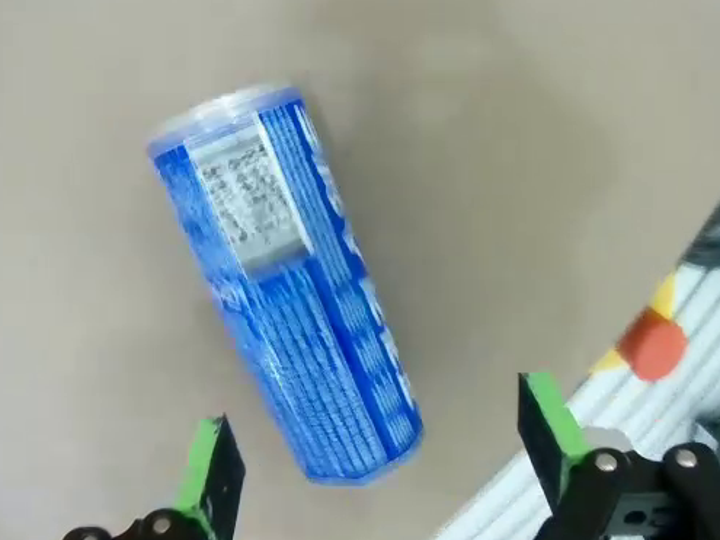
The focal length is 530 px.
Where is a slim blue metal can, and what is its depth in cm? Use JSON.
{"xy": [287, 278], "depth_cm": 15.5}
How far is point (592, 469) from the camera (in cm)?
9.4
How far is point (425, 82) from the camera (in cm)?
18.9
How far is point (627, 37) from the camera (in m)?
0.187
